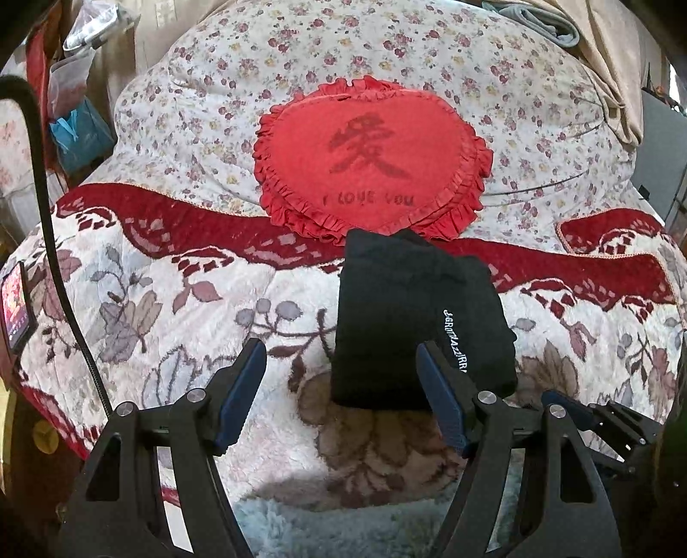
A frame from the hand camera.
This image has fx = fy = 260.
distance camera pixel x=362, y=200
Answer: 36.4 centimeters
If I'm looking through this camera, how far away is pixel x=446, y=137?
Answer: 37.4 centimeters
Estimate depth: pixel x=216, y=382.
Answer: 8.1 centimeters
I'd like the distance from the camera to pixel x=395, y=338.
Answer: 20.4 centimeters
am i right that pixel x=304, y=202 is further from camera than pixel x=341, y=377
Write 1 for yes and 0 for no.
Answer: 1
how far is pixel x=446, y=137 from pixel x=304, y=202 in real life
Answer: 26.5 centimeters
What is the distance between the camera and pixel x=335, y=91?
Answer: 42.2 centimeters
